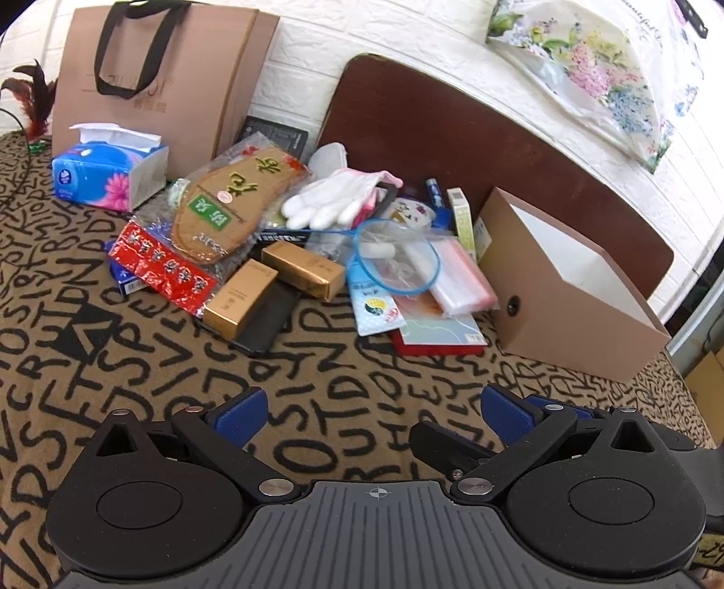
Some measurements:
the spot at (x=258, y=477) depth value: 6.3 cm
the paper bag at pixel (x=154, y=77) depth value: 27.5 cm
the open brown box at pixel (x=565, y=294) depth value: 33.1 cm
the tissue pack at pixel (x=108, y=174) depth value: 26.7 cm
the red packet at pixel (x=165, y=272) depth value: 24.1 cm
